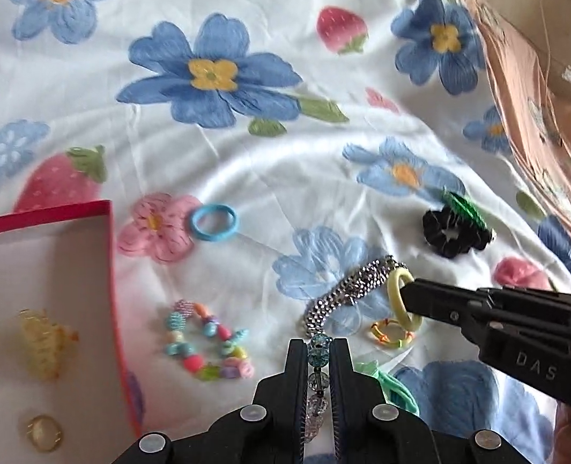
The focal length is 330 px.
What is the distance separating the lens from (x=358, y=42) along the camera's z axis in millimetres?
582

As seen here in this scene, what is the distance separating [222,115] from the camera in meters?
0.420

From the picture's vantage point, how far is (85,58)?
0.373 meters

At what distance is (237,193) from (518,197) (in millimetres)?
551

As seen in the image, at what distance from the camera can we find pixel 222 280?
248 mm

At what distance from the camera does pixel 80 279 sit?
206 millimetres

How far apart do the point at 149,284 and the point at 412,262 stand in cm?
23.6

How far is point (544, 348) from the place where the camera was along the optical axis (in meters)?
0.095

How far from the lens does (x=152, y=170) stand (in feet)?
1.029

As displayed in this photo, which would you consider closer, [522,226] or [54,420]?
[54,420]

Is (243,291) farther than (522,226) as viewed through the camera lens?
No

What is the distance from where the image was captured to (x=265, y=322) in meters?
0.229

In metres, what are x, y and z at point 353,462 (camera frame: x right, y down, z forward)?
(0.014, 0.051, 0.059)

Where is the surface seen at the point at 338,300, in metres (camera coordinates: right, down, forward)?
(0.042, 0.054, 0.257)

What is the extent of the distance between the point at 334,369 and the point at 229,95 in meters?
0.443

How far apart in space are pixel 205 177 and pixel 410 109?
20.07 inches

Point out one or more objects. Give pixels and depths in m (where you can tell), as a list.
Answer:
- gold ring [41,432]
- bed sheet [259,156]: 0.357 m

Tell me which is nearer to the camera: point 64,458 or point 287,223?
point 64,458
